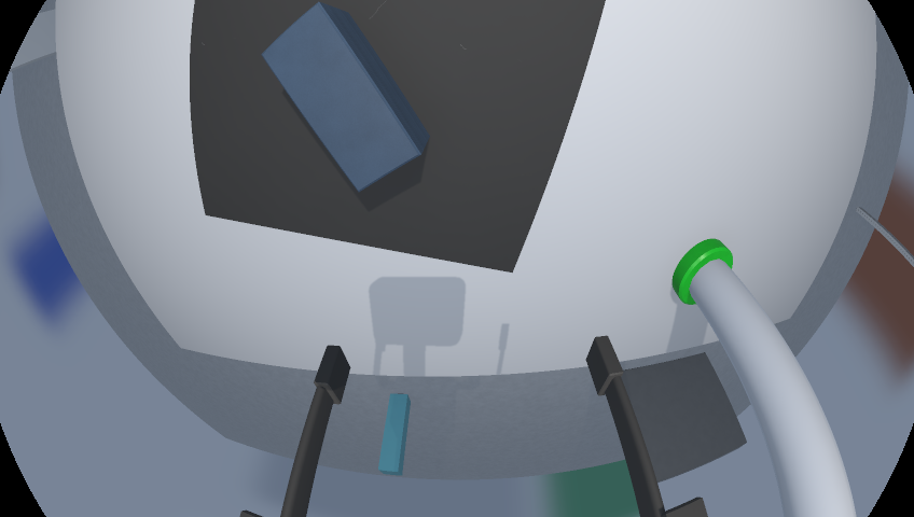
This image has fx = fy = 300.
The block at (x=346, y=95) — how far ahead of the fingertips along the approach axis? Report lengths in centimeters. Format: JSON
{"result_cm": 11.2}
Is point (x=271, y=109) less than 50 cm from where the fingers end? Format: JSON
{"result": true}
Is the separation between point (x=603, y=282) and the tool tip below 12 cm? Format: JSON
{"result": false}
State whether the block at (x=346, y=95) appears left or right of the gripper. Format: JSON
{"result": "left"}
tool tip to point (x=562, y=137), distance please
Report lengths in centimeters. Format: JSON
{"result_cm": 19.0}
